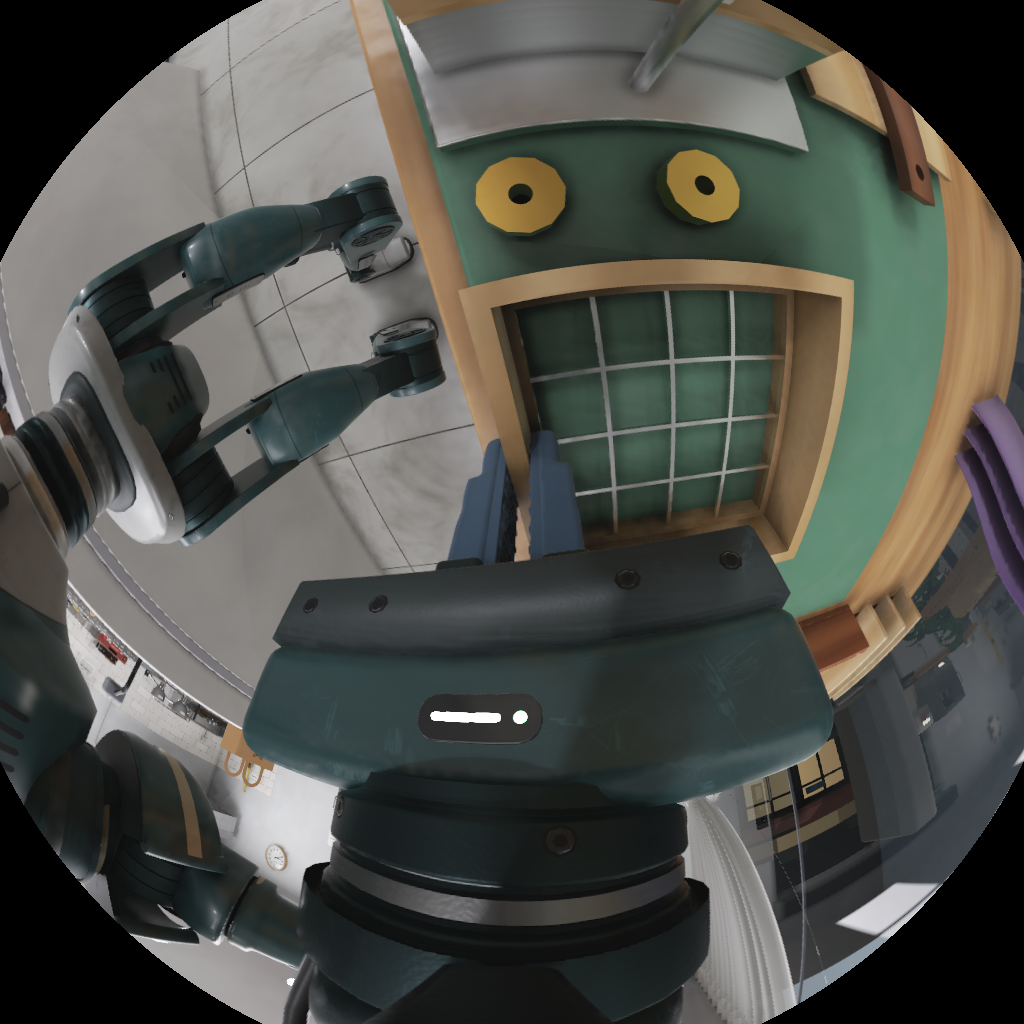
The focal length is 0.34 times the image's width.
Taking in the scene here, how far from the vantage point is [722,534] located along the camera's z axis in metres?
0.060

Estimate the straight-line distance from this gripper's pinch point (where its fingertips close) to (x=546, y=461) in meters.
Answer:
0.032

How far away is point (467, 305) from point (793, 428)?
160 millimetres

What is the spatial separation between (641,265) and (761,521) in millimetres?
165

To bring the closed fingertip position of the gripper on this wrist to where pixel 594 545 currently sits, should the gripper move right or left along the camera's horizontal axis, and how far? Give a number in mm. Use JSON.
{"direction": "right", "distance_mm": 41}

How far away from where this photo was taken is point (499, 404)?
0.111 meters

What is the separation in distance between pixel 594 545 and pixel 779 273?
16.2cm

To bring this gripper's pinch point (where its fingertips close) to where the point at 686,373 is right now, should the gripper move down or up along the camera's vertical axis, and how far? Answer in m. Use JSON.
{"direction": "up", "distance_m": 0.039}

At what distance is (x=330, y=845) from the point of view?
1711 millimetres

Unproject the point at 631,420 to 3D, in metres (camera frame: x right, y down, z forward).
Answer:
(0.058, -0.044, 0.155)

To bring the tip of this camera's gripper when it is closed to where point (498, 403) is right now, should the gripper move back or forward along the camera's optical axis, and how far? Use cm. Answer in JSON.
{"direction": "back", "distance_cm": 4.0}

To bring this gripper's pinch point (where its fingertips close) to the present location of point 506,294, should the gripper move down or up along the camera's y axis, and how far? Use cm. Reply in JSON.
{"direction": "up", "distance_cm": 3.9}

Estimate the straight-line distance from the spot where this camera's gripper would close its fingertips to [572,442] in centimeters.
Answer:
3.0

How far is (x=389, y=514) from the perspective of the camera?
1.336 meters

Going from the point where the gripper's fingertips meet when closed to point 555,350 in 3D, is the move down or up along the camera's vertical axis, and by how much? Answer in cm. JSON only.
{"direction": "up", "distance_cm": 4.4}

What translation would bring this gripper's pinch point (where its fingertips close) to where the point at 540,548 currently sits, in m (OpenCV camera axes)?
(0.002, 0.035, -0.062)

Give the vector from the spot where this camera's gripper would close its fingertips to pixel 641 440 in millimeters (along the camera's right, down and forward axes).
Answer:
(59, -10, 11)

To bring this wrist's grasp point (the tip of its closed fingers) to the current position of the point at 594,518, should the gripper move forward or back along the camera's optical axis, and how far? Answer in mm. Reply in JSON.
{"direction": "forward", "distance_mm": 44}

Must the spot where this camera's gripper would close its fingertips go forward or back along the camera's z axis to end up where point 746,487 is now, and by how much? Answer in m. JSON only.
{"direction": "forward", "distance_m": 0.024}

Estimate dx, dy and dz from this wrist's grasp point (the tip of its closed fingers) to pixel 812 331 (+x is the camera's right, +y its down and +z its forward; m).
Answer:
(0.123, -0.052, -0.058)
